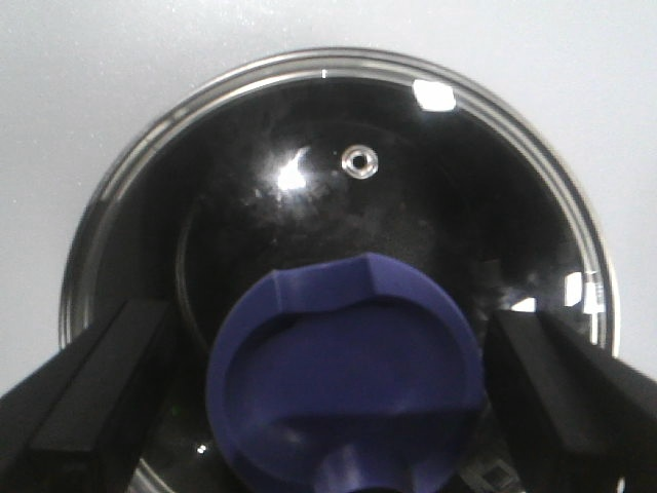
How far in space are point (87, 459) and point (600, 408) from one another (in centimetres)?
7.4

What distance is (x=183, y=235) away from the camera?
0.237 metres

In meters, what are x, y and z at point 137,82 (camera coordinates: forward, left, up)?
(0.238, 0.091, 0.066)

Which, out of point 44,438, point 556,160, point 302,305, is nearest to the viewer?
point 44,438

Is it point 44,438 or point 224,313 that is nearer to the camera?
point 44,438

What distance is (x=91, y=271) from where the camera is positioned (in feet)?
0.520

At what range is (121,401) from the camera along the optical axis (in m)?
0.078

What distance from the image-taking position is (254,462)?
0.111 metres

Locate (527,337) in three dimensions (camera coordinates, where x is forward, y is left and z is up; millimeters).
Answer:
(96, -38, -22)

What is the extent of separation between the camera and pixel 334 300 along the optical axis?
0.363ft

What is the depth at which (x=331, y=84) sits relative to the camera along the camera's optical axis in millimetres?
153

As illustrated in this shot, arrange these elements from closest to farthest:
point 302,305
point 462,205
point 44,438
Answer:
point 44,438 < point 302,305 < point 462,205

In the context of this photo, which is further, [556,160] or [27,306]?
[27,306]

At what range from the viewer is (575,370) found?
86 mm

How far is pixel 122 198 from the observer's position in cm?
15.7

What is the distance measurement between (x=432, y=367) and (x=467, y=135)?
0.076 meters

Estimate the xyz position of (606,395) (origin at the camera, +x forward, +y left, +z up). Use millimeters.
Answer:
(77, -42, -26)

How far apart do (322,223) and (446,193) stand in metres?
0.059

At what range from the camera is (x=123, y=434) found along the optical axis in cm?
7.8

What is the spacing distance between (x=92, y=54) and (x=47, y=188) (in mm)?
67

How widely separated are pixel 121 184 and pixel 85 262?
0.027 meters

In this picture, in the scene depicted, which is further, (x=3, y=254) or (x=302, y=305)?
(x=3, y=254)
